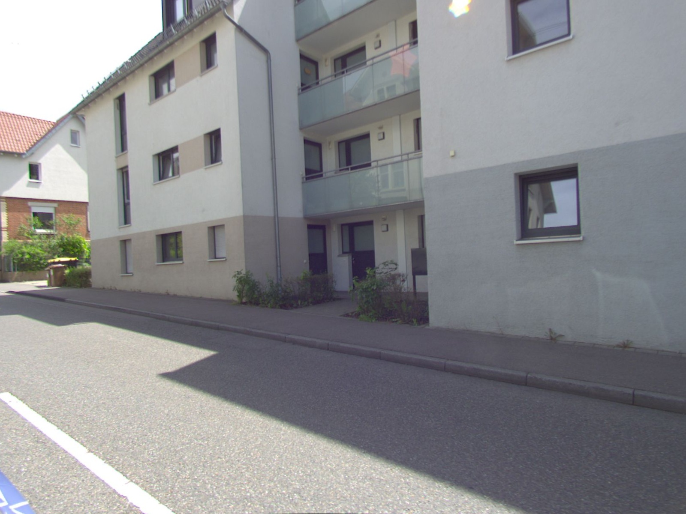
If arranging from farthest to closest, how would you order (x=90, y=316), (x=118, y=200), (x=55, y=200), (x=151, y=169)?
(x=55, y=200) → (x=118, y=200) → (x=151, y=169) → (x=90, y=316)

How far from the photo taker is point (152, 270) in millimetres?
15352

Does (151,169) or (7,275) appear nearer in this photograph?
(151,169)

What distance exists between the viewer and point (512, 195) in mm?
6939

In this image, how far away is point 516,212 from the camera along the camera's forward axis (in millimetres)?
6917

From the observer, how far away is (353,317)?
899cm

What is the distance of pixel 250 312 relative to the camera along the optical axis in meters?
9.86

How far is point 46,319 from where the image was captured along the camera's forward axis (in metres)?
10.3

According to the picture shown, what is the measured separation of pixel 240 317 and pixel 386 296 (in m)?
3.24

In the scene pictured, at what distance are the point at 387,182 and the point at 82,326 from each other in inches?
327

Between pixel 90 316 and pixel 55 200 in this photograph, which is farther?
pixel 55 200

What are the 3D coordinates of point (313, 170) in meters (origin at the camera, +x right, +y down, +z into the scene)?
(-1.02, -2.95, 14.87)

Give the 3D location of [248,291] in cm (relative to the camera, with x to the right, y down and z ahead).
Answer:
(-253, 89, 1136)

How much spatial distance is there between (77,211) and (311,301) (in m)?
26.6

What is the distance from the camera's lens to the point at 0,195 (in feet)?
86.4

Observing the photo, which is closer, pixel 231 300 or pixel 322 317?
pixel 322 317

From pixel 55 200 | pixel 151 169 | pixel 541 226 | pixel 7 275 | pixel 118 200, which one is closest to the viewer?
pixel 541 226

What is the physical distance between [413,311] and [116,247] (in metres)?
14.0

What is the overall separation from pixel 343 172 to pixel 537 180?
26.6 feet

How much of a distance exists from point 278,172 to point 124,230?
7.73 meters

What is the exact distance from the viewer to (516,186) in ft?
22.7

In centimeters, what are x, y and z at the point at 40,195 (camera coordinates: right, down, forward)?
(-2045, -406, 2806)

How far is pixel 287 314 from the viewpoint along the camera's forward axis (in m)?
9.60
